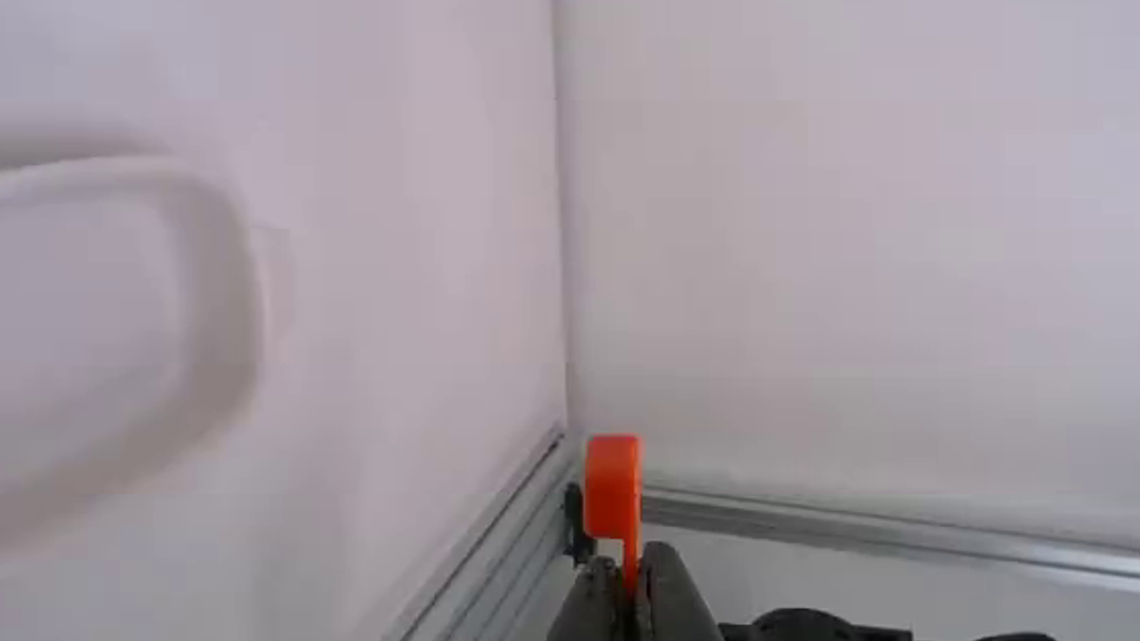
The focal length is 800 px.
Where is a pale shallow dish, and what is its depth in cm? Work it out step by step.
Position in the image: (109, 284)
Endpoints: (110, 158), (110, 495)
Apparent span = 495 - 158 = 337 px
Physical span ≈ 14.6 cm
Distance = focal length × physical span / apparent span = 800 × 14.6 / 337 = 34.7 cm
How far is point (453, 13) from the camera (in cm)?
67.5
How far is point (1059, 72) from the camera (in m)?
0.774
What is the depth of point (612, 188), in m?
0.940
